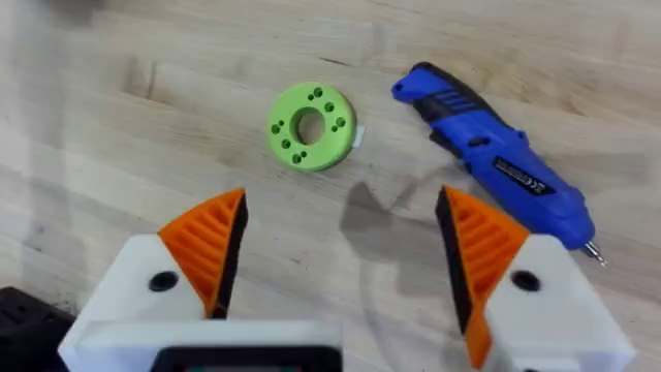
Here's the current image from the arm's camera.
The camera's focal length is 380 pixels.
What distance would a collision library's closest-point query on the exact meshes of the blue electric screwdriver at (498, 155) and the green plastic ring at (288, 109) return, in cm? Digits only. 4.3
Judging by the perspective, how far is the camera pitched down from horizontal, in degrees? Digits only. 74
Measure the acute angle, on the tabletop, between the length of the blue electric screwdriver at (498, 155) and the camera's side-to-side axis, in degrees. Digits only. 46
